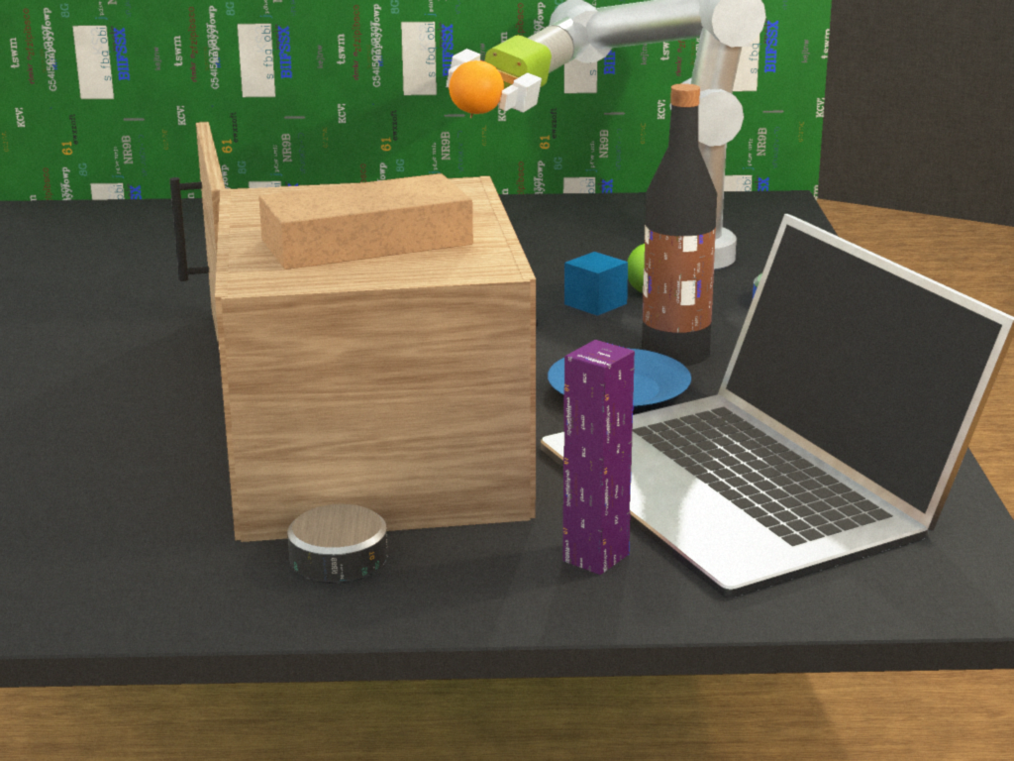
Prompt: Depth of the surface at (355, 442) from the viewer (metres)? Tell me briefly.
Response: 1.46 m from the camera.

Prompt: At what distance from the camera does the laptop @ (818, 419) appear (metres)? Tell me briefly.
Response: Approximately 1.61 m.

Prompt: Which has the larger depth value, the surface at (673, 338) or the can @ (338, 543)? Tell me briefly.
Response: The surface at (673, 338), I'd say.

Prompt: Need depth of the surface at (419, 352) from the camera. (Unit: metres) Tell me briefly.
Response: 1.43 m, roughly.

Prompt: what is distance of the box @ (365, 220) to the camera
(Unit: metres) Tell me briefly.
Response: Looks like 1.46 m.

